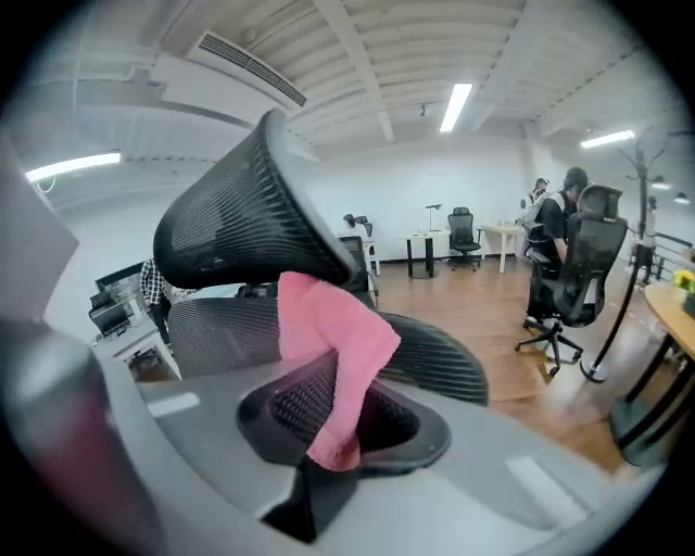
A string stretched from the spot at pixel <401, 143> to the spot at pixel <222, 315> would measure 12.8 feet.
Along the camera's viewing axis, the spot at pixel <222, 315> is 0.6 feet out.
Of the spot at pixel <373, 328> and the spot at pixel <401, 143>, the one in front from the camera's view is the spot at pixel <373, 328>.
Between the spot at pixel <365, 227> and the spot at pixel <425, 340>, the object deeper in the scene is the spot at pixel <365, 227>.
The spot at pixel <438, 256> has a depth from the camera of 10.4 feet.
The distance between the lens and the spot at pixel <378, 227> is 11.3 feet.
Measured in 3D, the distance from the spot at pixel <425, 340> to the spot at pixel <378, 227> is 11.7 feet.
